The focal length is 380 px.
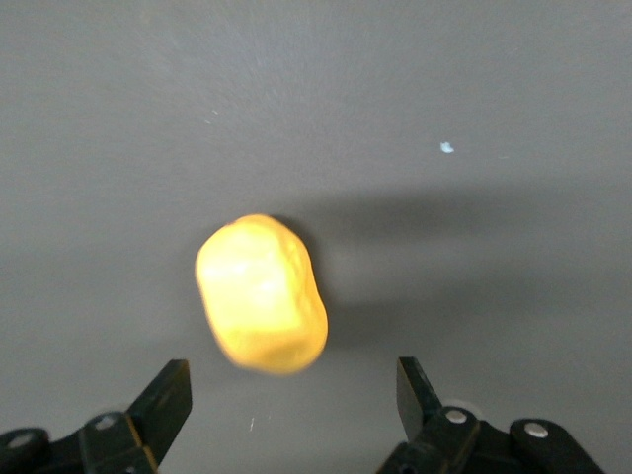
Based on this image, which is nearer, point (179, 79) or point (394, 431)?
point (179, 79)

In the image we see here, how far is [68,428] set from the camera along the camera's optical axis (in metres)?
0.258

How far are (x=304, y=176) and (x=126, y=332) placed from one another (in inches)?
5.90

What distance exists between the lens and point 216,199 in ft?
0.730

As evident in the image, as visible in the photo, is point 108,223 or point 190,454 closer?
point 108,223

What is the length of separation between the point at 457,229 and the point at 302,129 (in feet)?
0.351

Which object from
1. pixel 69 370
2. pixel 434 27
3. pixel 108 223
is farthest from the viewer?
pixel 69 370

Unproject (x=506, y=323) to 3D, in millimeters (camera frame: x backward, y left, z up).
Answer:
(-238, -117, -51)

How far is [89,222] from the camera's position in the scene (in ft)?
0.743

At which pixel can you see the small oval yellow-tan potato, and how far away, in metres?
(262, 293), 0.188 metres

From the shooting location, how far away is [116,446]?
0.307ft

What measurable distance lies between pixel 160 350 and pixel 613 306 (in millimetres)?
286

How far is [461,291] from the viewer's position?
23.4cm

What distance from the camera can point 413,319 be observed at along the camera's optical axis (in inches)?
9.36

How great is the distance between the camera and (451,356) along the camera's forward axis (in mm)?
243

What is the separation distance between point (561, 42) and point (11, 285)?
349 mm

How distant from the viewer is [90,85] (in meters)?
0.209

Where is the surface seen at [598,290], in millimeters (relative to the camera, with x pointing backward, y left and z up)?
(-232, -171, -30)
